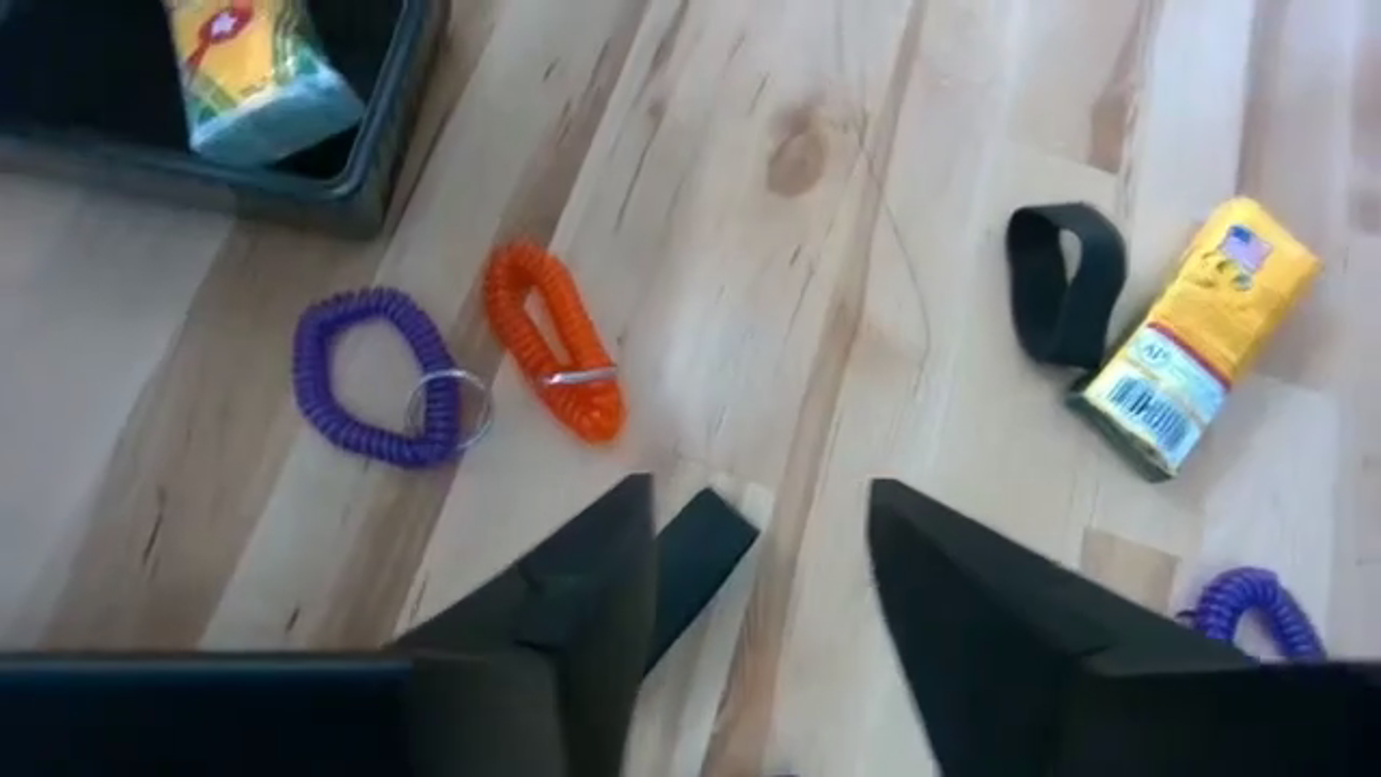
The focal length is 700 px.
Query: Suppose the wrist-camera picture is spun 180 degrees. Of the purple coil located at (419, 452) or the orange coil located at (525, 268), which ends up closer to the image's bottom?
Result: the orange coil
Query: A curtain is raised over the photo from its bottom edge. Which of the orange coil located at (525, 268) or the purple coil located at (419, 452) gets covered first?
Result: the purple coil
